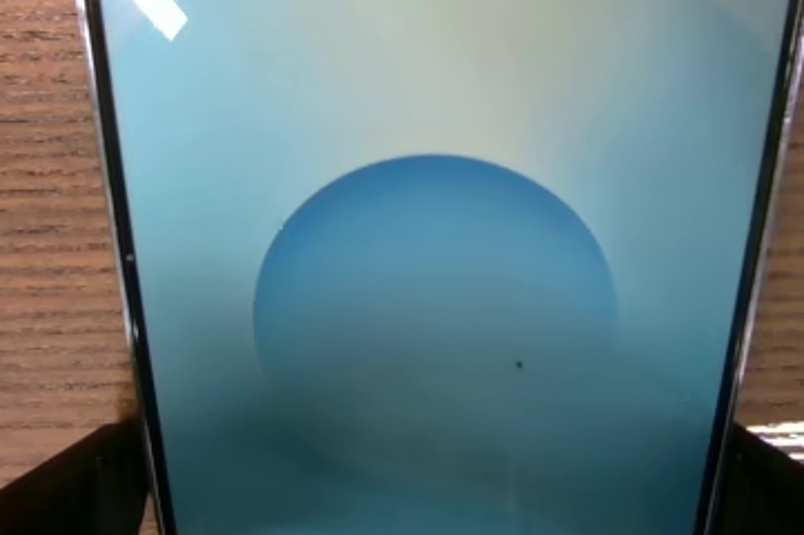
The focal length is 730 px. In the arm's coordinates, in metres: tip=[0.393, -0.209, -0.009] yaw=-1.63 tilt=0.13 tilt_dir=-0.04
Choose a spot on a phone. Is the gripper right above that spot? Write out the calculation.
Phone: at (448, 79)
Going straight down, the gripper lands at: (419, 461)
Gap right in the image ≈ 0.003 m
Gap up in the image ≈ 0.051 m
Image right, in the arm's axes = (cos(yaw), sin(yaw)) = (cos(-1.63), sin(-1.63)) = (-0.059, -0.998)
Image up, in the arm's axes = (-sin(yaw), cos(yaw)) = (0.998, -0.059)
Move = gap right · image right + gap up · image up = 0.003 · (-0.059, -0.998) + 0.051 · (0.998, -0.059) = (0.051, -0.006) m
Goal = tip + move = (0.393, -0.209) + (0.051, -0.006) = (0.444, -0.215) m
Distance to move = √(0.051² + (-0.006)²) = 0.051 m
Lined up (within 0.02 m)? 0.051 ≥ 0.02, so no
